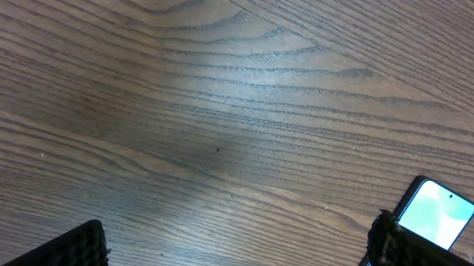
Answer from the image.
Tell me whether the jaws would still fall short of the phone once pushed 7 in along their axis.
No.
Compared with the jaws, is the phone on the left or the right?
Right.
